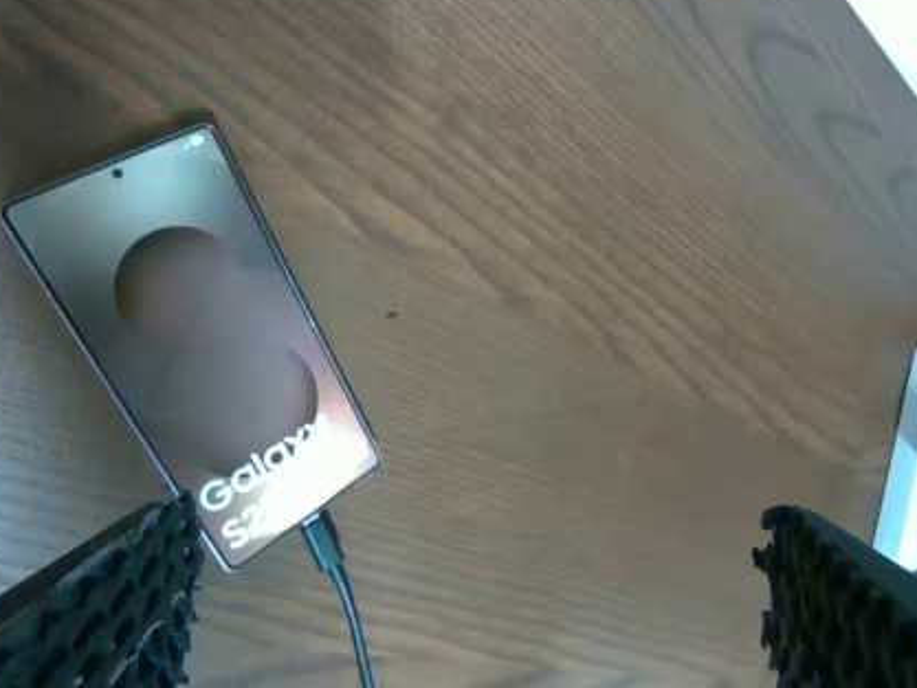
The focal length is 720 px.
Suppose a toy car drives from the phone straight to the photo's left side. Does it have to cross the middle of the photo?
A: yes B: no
B
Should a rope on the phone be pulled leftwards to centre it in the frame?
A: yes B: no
B
